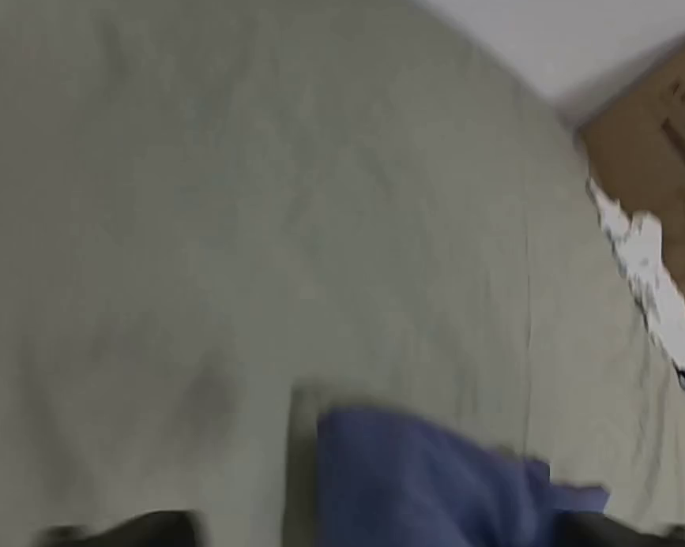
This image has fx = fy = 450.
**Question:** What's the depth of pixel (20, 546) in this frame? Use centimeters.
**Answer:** 11.3 cm

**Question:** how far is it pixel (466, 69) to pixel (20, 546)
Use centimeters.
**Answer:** 82.1 cm

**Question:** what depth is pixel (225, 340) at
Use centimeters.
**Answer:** 20.9 cm

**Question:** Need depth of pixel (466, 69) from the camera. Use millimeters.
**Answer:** 715 mm

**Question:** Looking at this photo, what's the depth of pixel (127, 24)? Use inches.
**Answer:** 11.6 in

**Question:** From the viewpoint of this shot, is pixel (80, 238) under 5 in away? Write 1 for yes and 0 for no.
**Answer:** 0

